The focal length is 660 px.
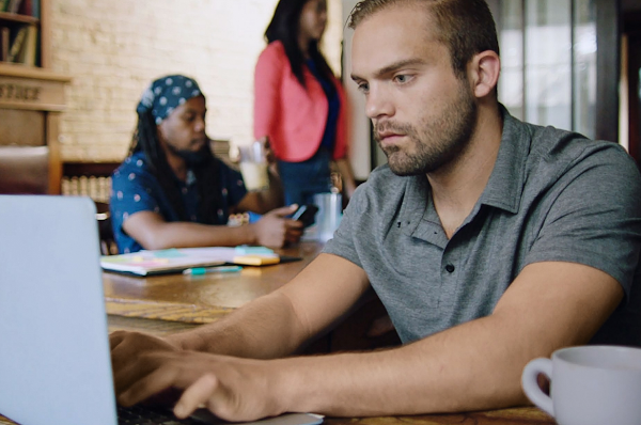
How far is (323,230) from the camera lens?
6.48 ft

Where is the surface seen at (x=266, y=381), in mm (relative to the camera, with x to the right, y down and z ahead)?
(-54, 169, 654)

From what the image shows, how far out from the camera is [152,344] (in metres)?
0.74

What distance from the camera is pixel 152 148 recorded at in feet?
7.52

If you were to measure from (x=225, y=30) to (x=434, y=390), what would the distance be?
5925 millimetres

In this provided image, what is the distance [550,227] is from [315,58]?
2.18m

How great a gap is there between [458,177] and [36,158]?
1308mm

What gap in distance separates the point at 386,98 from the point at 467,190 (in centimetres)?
21

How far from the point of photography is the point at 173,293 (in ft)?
3.92

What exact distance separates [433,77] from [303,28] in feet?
6.19

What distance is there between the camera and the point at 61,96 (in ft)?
13.3

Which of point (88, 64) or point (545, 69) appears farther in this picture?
point (88, 64)

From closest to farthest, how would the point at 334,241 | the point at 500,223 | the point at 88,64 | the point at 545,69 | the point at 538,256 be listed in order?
1. the point at 538,256
2. the point at 500,223
3. the point at 334,241
4. the point at 545,69
5. the point at 88,64

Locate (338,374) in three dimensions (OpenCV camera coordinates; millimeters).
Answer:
(18, 168, 681)

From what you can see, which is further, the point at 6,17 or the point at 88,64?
the point at 88,64

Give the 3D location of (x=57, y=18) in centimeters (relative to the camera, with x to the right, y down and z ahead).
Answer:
(-192, -141, 478)

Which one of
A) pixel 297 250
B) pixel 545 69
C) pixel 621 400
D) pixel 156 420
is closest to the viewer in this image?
pixel 621 400

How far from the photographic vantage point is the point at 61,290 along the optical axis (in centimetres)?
49

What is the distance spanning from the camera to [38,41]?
4.04 meters

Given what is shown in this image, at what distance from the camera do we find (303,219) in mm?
1921

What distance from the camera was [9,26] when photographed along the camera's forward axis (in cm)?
400

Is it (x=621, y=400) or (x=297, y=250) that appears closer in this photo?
(x=621, y=400)

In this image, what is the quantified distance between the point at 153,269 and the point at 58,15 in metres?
4.05
